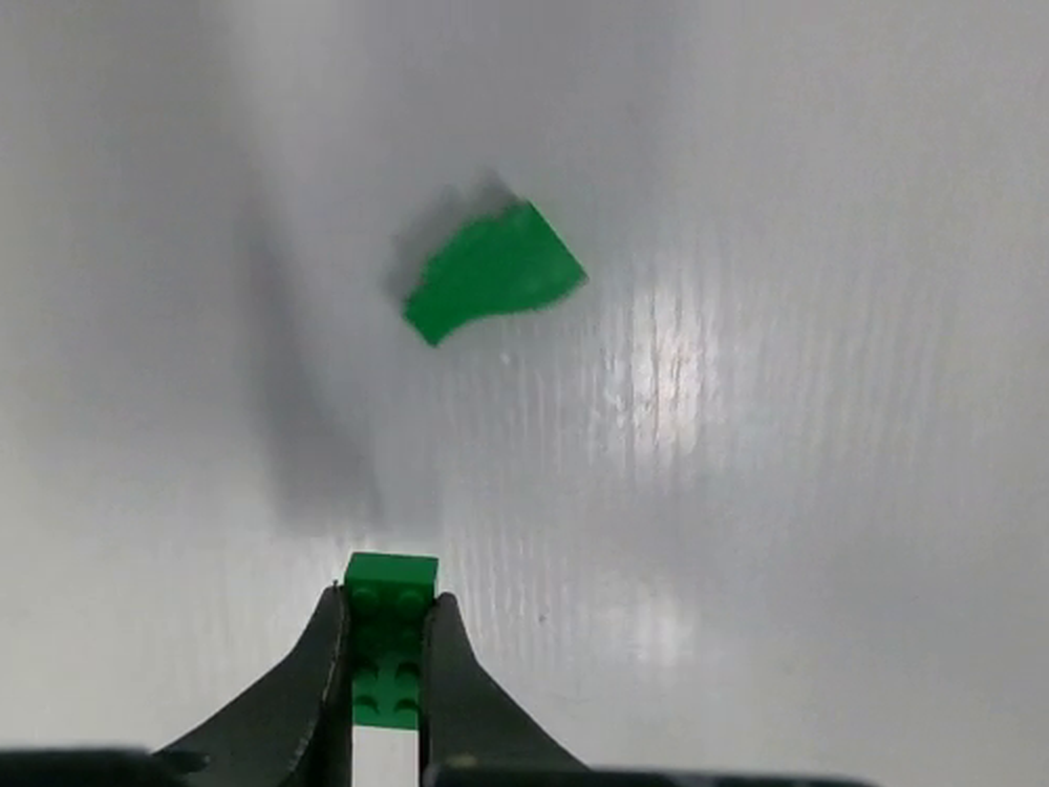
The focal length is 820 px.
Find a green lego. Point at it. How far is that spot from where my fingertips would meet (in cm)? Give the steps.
Where the fingertips would meet: at (396, 606), depth ≈ 14.9 cm
Green lego: at (393, 588), depth ≈ 13.9 cm
Ahead = object depth − fingertip depth = 13.9 − 14.9 = -1.0 cm
Right of the fingertips ≈ 0.0 cm
Down from the fingertips ≈ -0.4 cm
Total distance = √(ahead² + right² + down²) = √((-1.0)² + 0.0² + (-0.4)²) = 1.1 cm
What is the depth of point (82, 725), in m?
0.218
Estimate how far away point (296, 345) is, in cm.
18.5
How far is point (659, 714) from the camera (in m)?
0.221
